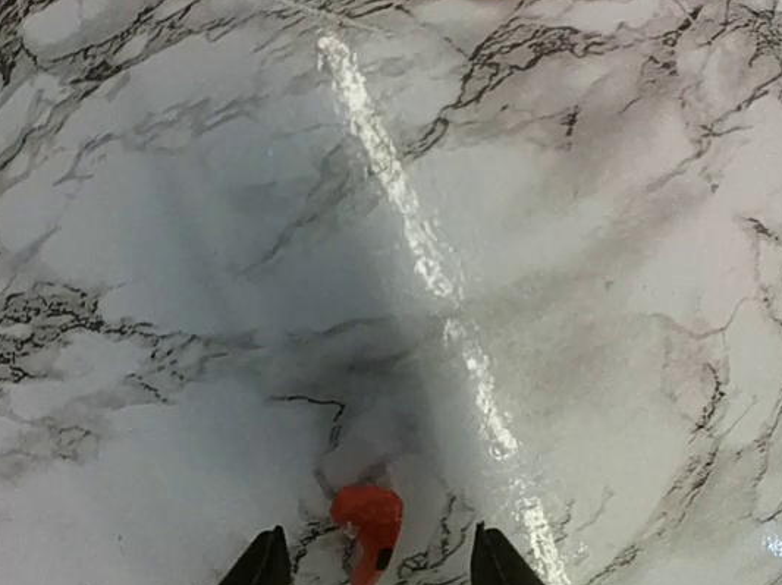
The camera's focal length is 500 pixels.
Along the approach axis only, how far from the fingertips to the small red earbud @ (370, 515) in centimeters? Around 1.1 centimeters
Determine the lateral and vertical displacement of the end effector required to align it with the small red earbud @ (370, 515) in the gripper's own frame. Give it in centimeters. Left 0.2 centimeters, up 0.1 centimeters
